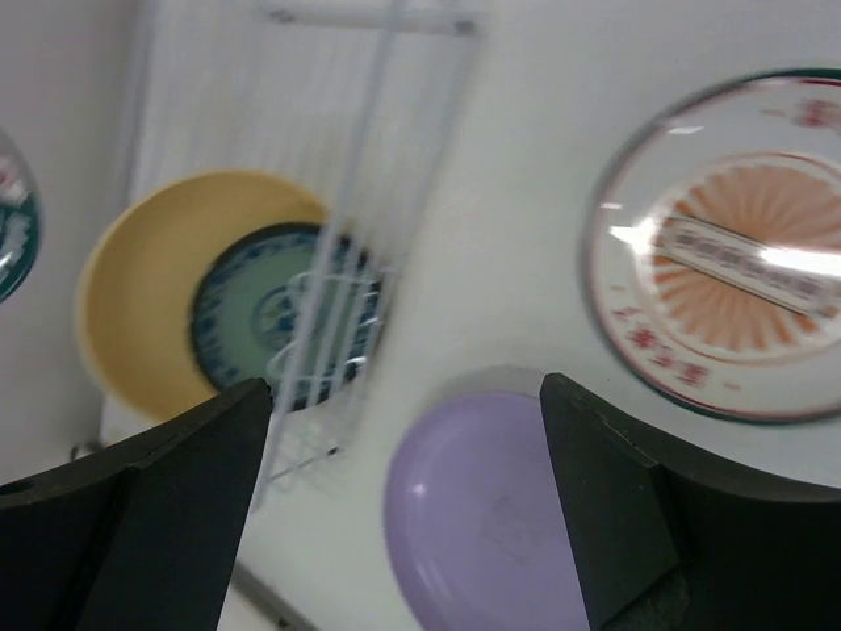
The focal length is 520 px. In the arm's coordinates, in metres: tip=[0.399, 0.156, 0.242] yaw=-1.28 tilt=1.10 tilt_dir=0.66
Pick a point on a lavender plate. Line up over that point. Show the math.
Lavender plate: at (477, 542)
Going straight down, the gripper lands at: (618, 377)
Gap right in the picture ≈ -0.105 m
Gap up in the picture ≈ -0.118 m
Picture right, in the arm's axes = (cos(yaw), sin(yaw)) = (cos(-1.28), sin(-1.28)) = (0.287, -0.958)
Picture up, in the arm's axes = (-sin(yaw), cos(yaw)) = (0.958, 0.287)
Move = gap right × picture right + gap up × picture up = -0.105 × (0.287, -0.958) + (-0.118) × (0.958, 0.287) = (-0.143, 0.067) m
Goal = tip + move = (0.399, 0.156) + (-0.143, 0.067) = (0.256, 0.223) m
Distance to move = √((-0.143)² + 0.067²) = 0.158 m
Lined up before moving (within 0.02 m)? 0.158 ≥ 0.02, so no
